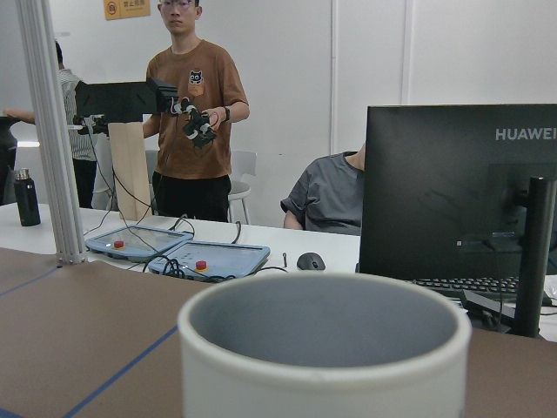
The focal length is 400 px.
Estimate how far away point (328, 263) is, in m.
1.174
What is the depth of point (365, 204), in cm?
71.5
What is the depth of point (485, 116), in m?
0.668
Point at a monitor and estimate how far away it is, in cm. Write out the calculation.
Location: (452, 200)
Edges: (458, 105), (458, 278)
Size in pixels = 278 - 105 = 173 px
Actual size ≈ 31.4 cm
Distance from the camera = focal length × actual size / size in pixels = 400 × 31.4 / 173 = 72.6 cm
